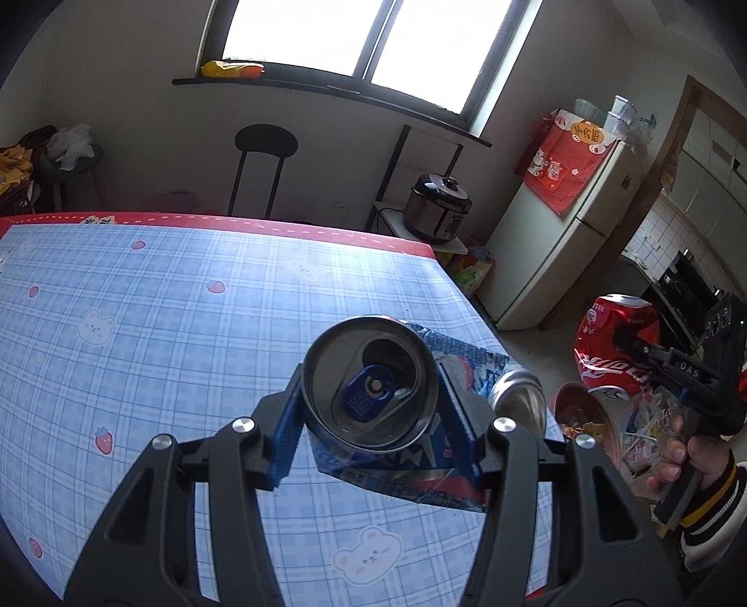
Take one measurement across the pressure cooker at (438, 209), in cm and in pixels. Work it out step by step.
Physical span ≈ 25.0 cm
Edge pixels: (410, 194), (461, 221)
Apparent span = sqrt((461 - 410)^2 + (221 - 194)^2) = 58 px
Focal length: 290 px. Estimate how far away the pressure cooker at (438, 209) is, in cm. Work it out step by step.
Depth = focal length * physical span / apparent span = 290 * 25.0 / 58 = 125.0 cm
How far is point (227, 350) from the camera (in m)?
0.29
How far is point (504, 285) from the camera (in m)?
1.62
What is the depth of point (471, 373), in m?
0.13
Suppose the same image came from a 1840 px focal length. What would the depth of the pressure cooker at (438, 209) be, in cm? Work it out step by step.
Depth = focal length * physical span / apparent span = 1840 * 25.0 / 58 = 793.1 cm
